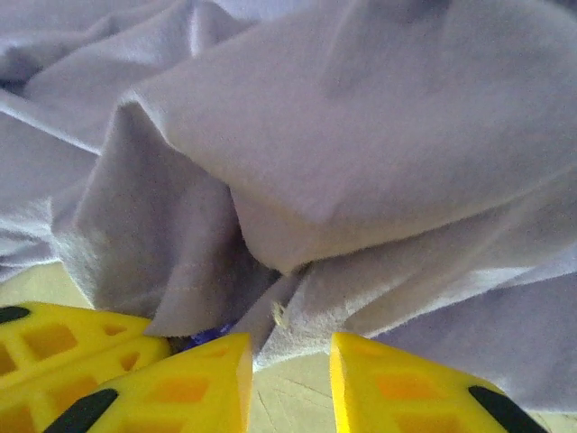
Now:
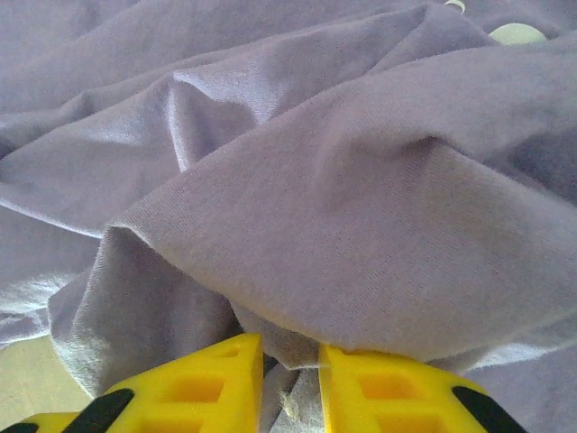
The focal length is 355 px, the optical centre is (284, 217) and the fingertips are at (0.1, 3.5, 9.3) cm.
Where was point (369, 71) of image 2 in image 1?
out of view
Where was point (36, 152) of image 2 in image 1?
[61, 72]
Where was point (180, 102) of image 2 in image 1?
[203, 21]
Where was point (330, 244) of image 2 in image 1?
[335, 128]
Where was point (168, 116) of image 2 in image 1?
[190, 37]
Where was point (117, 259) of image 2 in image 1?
[123, 144]
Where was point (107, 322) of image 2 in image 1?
[109, 216]
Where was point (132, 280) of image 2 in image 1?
[137, 175]
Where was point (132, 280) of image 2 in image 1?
[137, 174]
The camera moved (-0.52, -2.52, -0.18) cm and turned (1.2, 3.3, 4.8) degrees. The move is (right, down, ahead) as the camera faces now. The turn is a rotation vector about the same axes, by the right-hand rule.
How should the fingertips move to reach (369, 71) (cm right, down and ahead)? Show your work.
Same point in image 1: out of view, so can't triangulate
Depth ≈ 12.0 cm
Right of the camera = (x − centre x) × depth ÷ focal length = (369 − 284) × 12.0 ÷ 355 = 2.9 cm
Down from the camera = (y − centre y) × depth ÷ focal length = (71 − 217) × 12.0 ÷ 355 = -4.9 cm
Offset = (right, down, depth) − fingertips = (2.9, -4.9, 12.0) − (0.1, 3.5, 9.3) = (2.8, -8.4, 2.7) cm
Would the fingertips close on that exact spot? no
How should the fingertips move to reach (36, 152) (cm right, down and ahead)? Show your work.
Same point in image 1: (61, 72)
Lens distortion: small
Without the rotation = (61, 72) rotated by (-1.2, -3.3, -4.8) degrees = (22, 96)
Disparity in y = 96 − 152 = -56 px
Pixels from centre = 96 − 217 = -121 px
Depth = (focal length × move down − pixels from centre × move ahead) ÷ disparity = (355 × (-2.52) − (-121) × (-0.18)) ÷ (-56) = (-894.6 − 21.78) ÷ (-56) = -916.38 ÷ (-56) = 16.4 cm
Right of the camera = (x − centre x) × depth ÷ focal length = (36 − 284) × 16.4 ÷ 355 = -11.5 cm
Down from the camera = (y − centre y) × depth ÷ focal length = (152 − 217) × 16.4 ÷ 355 = -3.0 cm
Offset = (right, down, depth) − fingertips = (-11.5, -3.0, 16.4) − (0.1, 3.5, 9.3) = (-11.6, -6.5, 7.1) cm
Would the fingertips close on that exact spot? no
